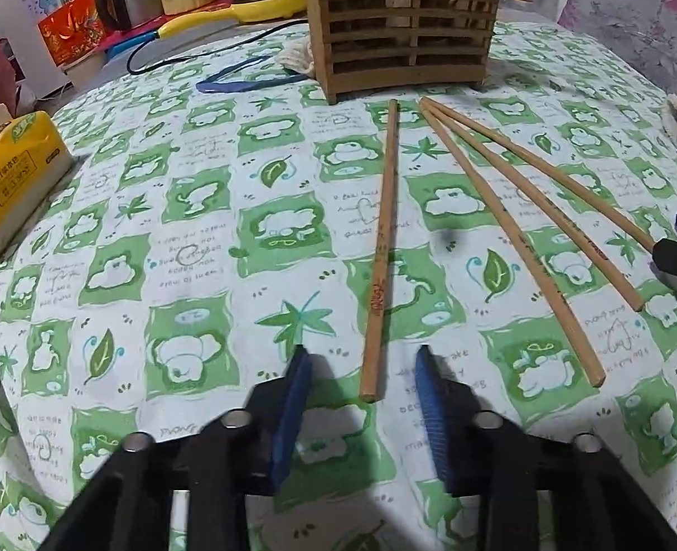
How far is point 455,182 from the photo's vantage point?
0.592 feet

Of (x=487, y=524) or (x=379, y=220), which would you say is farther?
(x=379, y=220)

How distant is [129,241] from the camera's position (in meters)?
0.170

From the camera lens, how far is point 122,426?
0.369ft

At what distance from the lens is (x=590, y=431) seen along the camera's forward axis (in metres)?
0.099

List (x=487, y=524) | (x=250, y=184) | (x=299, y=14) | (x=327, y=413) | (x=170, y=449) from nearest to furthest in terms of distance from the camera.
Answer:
(x=487, y=524)
(x=170, y=449)
(x=327, y=413)
(x=250, y=184)
(x=299, y=14)

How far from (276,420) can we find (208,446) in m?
0.019

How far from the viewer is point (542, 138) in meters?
0.204

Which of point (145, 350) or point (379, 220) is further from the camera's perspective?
point (379, 220)

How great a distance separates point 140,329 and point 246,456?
0.324ft

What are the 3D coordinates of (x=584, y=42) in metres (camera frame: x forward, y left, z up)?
(0.373, -0.415, 0.405)

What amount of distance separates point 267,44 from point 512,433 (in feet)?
1.418

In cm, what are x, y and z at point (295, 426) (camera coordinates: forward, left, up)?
(8.7, 1.2, -4.1)

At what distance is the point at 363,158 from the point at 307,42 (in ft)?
0.544

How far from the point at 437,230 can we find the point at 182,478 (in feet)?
0.480

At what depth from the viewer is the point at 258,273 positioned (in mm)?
152

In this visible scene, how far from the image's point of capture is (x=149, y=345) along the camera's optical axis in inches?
5.27

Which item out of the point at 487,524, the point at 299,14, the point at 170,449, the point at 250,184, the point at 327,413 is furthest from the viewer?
the point at 299,14

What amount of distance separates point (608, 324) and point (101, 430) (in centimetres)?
23.5

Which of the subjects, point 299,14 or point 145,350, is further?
point 299,14

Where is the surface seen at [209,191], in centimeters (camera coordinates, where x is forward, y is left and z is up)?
(18.7, 7.6, 4.9)

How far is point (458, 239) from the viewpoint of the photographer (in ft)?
0.517

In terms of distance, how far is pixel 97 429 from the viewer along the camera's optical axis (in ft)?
0.364
